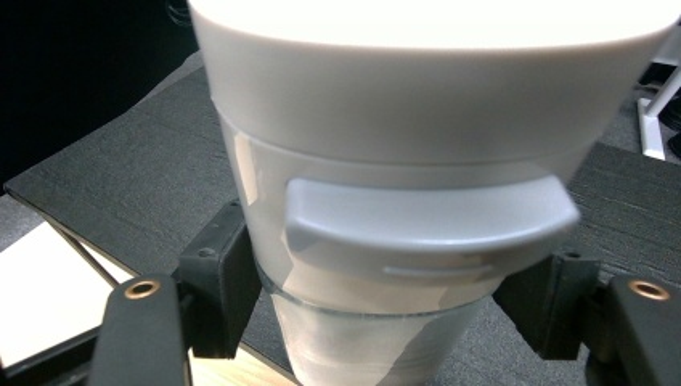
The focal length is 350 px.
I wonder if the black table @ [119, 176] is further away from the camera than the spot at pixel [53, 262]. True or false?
False
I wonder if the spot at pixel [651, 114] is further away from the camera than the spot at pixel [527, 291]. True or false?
True
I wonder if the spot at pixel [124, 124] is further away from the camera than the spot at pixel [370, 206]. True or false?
True
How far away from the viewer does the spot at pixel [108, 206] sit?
I'd estimate 25.4 cm.
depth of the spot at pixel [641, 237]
The depth is 23.9 cm.
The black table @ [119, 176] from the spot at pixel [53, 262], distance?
About 22.3 cm apart.
